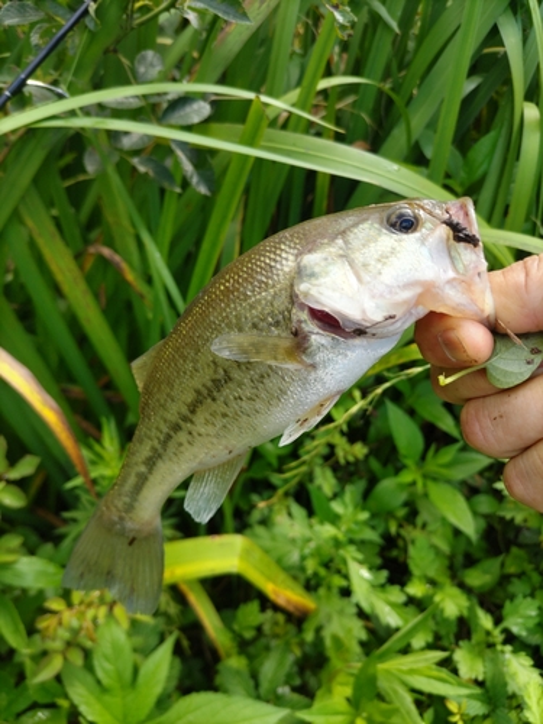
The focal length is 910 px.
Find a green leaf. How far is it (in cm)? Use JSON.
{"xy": [436, 682], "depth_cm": 41.4}
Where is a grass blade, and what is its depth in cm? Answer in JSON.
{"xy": [78, 294], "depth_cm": 48.1}
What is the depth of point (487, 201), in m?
0.529
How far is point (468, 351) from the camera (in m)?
0.345
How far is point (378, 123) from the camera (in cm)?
55.6
